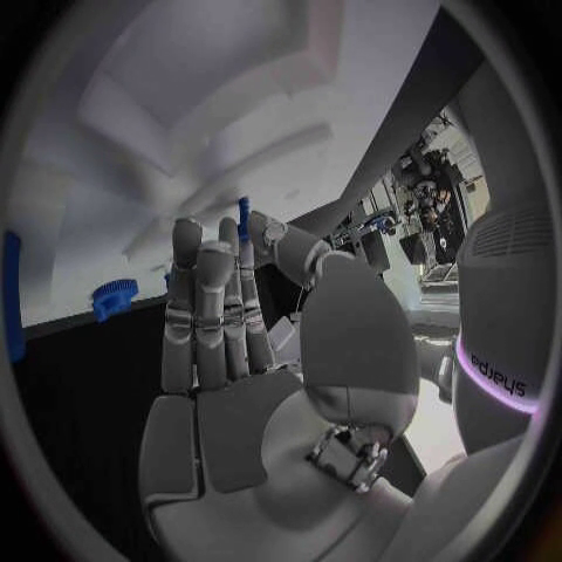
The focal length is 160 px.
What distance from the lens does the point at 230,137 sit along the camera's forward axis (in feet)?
0.21

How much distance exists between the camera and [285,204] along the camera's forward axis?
0.17 meters

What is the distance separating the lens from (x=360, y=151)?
117mm

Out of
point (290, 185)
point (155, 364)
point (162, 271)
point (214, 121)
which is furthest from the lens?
point (155, 364)

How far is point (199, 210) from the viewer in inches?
4.19

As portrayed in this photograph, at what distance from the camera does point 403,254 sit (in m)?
2.60

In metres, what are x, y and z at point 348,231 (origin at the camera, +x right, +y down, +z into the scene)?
(0.541, -0.305, 1.126)

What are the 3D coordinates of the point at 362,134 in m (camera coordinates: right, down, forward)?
(0.066, -0.093, 0.093)

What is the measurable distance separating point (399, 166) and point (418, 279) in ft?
6.80

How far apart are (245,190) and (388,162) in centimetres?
19.3

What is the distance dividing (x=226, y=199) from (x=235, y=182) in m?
0.02

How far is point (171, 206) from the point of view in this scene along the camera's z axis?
3.40 inches

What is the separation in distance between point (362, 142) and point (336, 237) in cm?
118.2

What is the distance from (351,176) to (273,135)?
0.14 m

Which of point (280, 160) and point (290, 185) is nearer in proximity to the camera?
point (280, 160)

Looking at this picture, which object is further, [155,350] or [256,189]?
[155,350]

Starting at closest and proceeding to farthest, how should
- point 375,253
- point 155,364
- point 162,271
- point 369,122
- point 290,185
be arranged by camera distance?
point 369,122 < point 290,185 < point 162,271 < point 155,364 < point 375,253

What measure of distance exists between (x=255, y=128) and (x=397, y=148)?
0.17 meters

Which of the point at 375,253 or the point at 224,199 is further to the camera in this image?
the point at 375,253

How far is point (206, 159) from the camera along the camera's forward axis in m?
0.07

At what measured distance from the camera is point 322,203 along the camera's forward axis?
223 mm

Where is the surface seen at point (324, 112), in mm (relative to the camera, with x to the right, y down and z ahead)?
(26, -76, 67)

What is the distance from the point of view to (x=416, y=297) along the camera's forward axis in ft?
8.64
